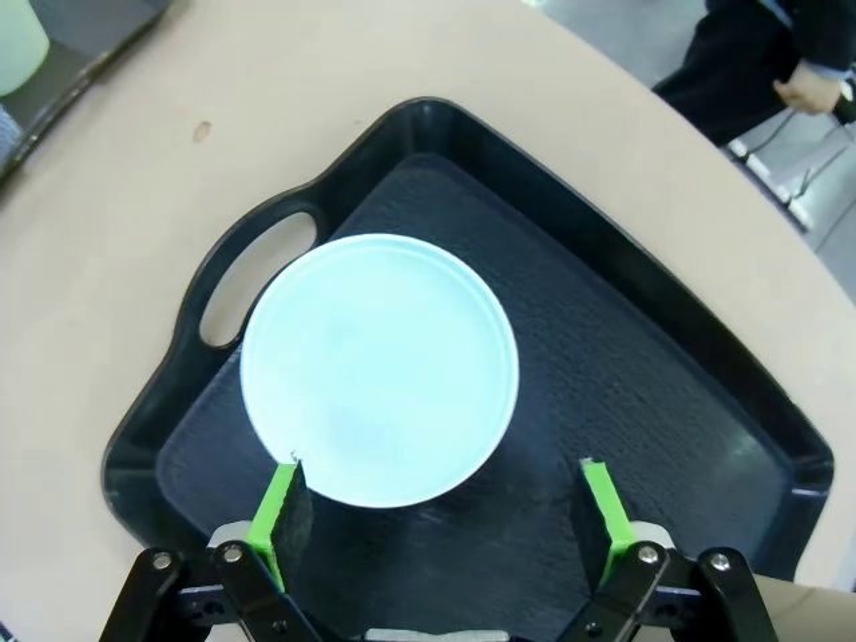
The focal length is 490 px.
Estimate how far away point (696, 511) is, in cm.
25.8
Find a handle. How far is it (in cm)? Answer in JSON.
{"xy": [256, 274], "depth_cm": 24.8}
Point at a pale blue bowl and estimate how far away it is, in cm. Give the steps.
Location: (377, 368)
Edge pixels: (240, 371), (518, 371)
Size in pixels = 518 - 240 = 278 px
Physical size ≈ 11.3 cm
Distance from the camera = focal length * physical size / size in pixels = 490 * 11.3 / 278 = 19.9 cm
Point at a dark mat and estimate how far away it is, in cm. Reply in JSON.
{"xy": [642, 363], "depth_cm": 26.9}
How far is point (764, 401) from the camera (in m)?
0.266
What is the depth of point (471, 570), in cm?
23.5
